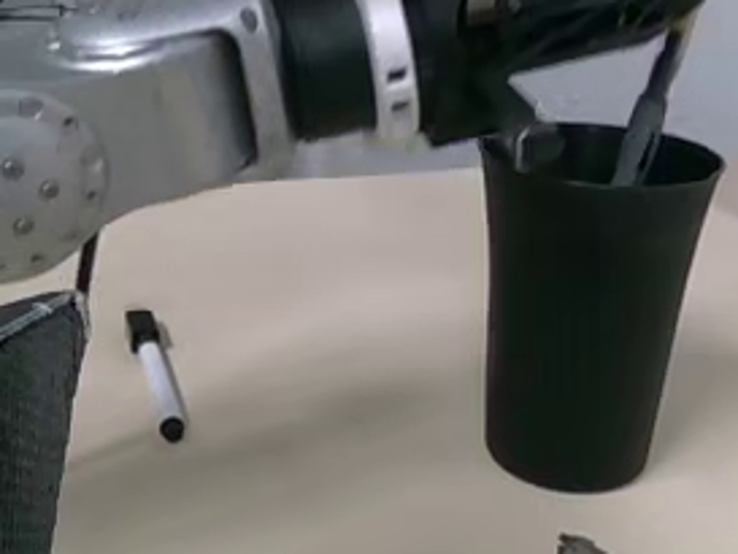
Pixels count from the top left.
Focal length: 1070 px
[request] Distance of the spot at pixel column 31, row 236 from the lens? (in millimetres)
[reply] 271 mm.
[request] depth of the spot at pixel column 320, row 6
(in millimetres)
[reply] 290 mm.
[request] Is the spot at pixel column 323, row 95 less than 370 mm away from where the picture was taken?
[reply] Yep.
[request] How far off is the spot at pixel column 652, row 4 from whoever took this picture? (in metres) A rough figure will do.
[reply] 0.32 m.
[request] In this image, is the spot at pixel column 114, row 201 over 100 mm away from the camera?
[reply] Yep.
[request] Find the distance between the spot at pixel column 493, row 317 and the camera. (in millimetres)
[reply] 362 mm.
